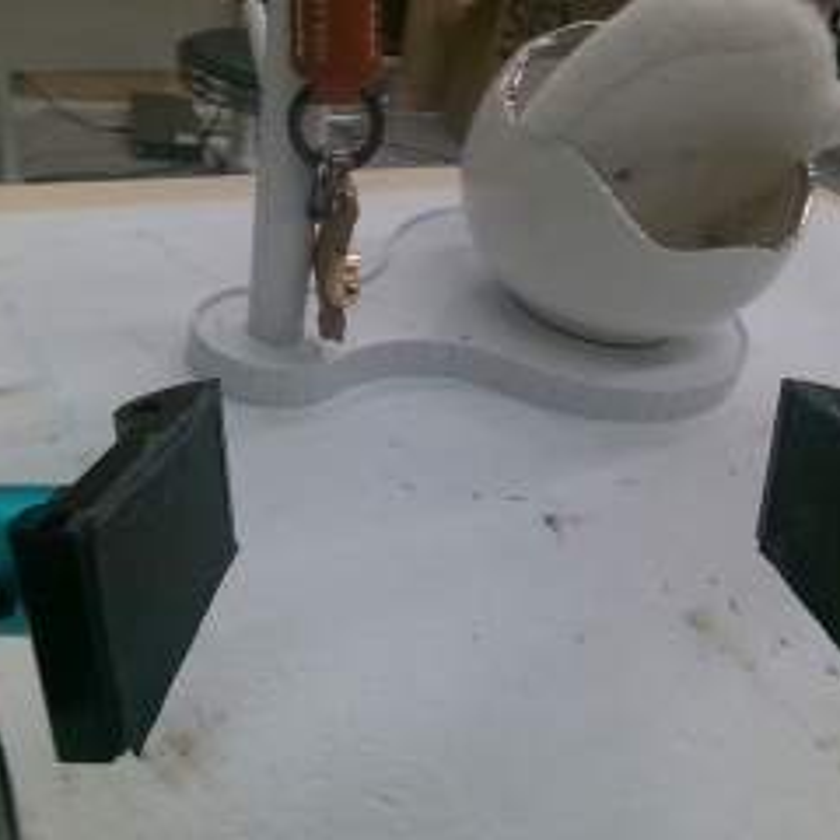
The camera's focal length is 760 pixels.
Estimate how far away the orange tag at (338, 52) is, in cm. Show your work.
Actual size ≈ 2.4 cm
Edges: (292, 52), (379, 52)
Apparent size = 379 - 292 = 87 px
Depth = focal length × actual size / apparent size = 760 × 2.4 / 87 = 21.0 cm
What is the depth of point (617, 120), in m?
0.256
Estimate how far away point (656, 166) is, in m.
0.287
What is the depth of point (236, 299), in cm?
28.6
